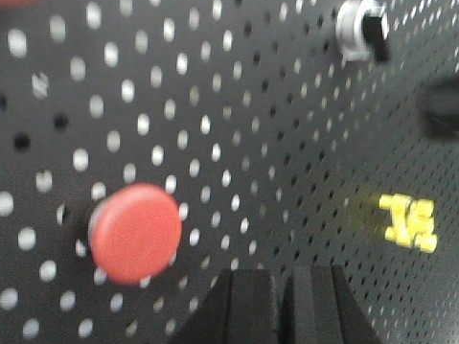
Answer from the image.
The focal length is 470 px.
Before I do anything, I need to know how wide the smaller red button at [133, 232] is. [centimeters] Leave out the unit.

4.0

From where this photo was taken, how far away is the smaller red button at [133, 232] (centimeters)? Leave out the unit.

19.7

